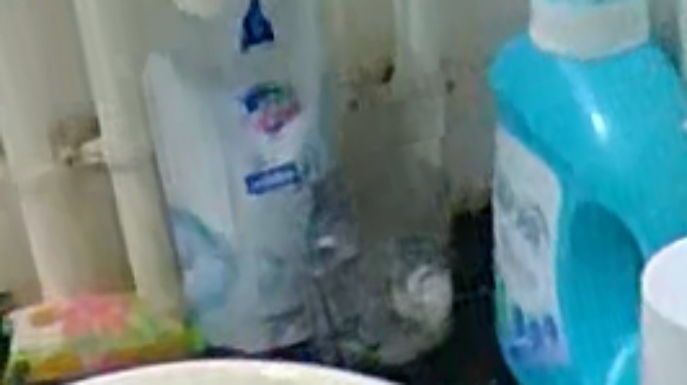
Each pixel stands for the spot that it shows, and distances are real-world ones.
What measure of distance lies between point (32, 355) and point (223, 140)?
0.555 feet

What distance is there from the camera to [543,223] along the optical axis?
802mm

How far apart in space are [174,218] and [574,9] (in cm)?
28.5

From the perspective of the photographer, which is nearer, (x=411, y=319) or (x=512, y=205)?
(x=512, y=205)

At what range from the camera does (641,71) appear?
76.0 centimetres

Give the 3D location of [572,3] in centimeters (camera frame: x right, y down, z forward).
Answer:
(11.2, -9.3, 76.9)

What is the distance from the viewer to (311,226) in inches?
35.01

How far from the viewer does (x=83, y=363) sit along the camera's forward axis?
927mm

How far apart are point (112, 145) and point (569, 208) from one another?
301 mm

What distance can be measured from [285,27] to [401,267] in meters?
0.151

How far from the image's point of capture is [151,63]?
2.928 ft

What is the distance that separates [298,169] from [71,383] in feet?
0.581

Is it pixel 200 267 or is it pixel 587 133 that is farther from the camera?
pixel 200 267

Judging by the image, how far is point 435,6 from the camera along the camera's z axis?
3.183 ft

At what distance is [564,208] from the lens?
79.0 centimetres

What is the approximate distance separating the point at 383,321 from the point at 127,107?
195mm

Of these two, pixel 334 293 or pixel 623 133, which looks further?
pixel 334 293

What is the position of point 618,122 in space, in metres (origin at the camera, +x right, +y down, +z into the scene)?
(0.137, -0.035, 0.781)

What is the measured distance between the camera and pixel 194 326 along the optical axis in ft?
3.041

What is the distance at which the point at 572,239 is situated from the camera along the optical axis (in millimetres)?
786

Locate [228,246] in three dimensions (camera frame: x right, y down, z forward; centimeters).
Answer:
(-6.5, 3.1, 90.2)
